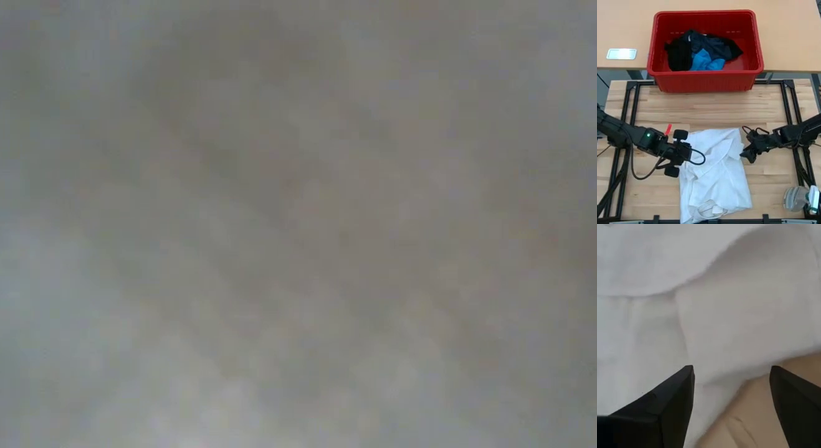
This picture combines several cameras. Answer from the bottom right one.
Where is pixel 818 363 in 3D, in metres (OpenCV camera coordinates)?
(0.067, 0.017, 0.122)

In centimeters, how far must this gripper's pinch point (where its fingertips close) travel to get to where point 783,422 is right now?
3.5

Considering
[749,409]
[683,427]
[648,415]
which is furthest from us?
[749,409]

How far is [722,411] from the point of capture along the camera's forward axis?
0.520ft

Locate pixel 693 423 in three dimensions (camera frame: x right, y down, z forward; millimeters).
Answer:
(-12, 69, 159)

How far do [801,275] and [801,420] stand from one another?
79mm

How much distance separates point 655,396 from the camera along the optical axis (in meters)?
0.069

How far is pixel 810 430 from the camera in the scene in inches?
2.63

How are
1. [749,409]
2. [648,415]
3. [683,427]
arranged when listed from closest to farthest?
[648,415], [683,427], [749,409]

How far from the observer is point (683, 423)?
0.077m

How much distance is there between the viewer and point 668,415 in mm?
62

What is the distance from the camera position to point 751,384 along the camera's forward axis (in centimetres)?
14.7

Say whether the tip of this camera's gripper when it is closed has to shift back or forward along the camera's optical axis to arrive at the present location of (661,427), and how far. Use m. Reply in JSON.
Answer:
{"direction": "back", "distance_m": 0.052}

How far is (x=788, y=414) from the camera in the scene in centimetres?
8.3

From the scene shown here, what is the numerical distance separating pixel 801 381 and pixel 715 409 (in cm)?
9.1

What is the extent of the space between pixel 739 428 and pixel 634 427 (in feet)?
0.399

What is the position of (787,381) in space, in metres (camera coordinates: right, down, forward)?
(0.033, 0.019, 0.083)

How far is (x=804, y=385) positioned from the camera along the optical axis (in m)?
0.078

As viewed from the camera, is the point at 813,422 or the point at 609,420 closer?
the point at 609,420

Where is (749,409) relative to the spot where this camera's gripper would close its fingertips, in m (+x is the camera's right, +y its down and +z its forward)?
(0.016, 0.034, 0.035)

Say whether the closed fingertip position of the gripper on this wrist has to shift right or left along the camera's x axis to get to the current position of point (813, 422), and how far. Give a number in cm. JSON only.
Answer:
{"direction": "right", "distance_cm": 2.1}

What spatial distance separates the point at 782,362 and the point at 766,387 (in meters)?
0.021

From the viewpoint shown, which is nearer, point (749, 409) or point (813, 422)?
point (813, 422)

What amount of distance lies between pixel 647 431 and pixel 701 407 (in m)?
0.115

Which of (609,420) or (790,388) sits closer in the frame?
(609,420)

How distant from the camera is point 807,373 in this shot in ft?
0.408
